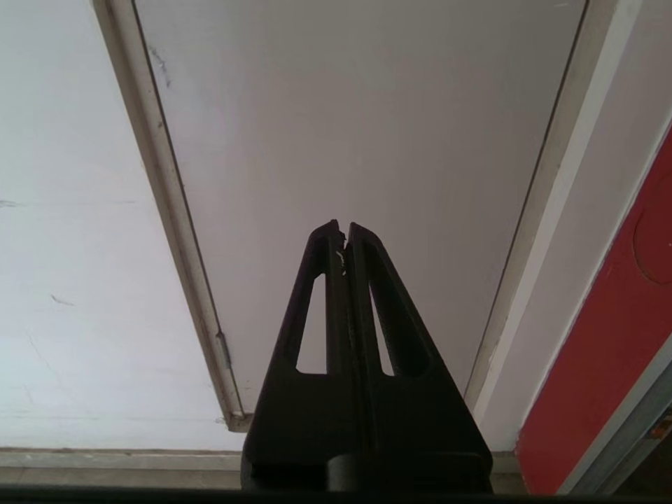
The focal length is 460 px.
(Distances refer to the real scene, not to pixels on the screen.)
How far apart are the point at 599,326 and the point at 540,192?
0.228 metres

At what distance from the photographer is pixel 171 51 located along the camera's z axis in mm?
526

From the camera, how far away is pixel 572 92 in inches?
22.72

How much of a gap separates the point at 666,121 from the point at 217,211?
1.943 ft

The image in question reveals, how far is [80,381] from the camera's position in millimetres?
912

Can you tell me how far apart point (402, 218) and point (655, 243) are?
12.58 inches

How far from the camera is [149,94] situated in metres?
0.556

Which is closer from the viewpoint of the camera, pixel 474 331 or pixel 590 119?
pixel 590 119

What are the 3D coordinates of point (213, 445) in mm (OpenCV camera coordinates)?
(-307, 481, 1093)

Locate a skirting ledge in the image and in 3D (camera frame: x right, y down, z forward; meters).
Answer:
(28, 462), at (-0.819, 0.561, 1.124)

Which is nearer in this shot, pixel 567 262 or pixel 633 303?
pixel 633 303

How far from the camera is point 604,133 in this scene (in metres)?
0.575

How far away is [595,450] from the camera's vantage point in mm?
726

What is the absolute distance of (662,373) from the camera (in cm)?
58.5

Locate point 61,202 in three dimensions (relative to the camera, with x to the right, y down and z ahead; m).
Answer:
(-0.398, -0.072, 0.622)

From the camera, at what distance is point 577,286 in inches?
29.02

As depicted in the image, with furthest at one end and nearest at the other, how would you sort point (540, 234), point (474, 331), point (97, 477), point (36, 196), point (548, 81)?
point (97, 477) > point (474, 331) > point (540, 234) > point (36, 196) > point (548, 81)

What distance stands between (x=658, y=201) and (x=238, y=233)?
0.567 meters
